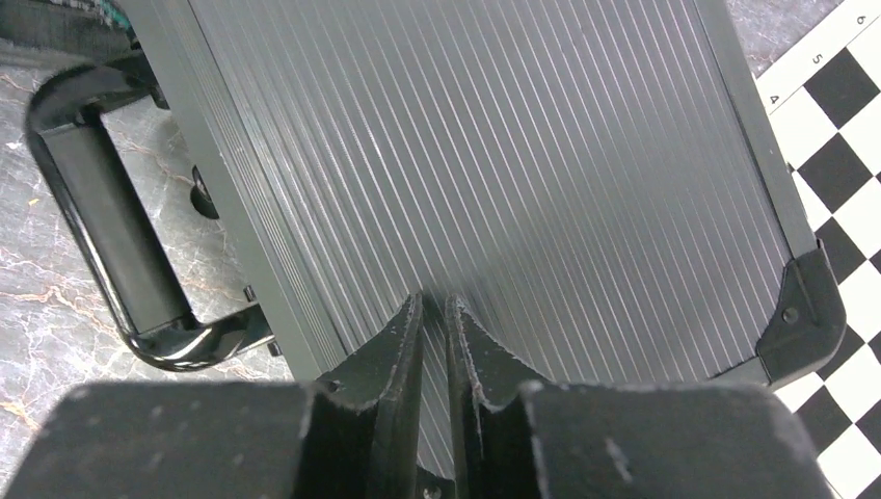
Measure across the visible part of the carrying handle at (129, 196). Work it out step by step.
True size ≈ 12.9 cm
Edge pixels: (71, 69), (208, 365)
Size in the image = √((208 − 71)² + (365 − 69)²) = 326 px
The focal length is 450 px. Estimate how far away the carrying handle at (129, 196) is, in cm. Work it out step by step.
Depth = focal length × true size ÷ size in the image = 450 × 12.9 ÷ 326 = 17.8 cm
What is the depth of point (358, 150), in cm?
14.9
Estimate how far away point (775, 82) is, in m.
0.269
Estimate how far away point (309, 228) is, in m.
0.148
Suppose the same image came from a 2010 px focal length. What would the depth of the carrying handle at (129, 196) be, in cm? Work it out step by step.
Depth = focal length × true size ÷ size in the image = 2010 × 12.9 ÷ 326 = 79.5 cm
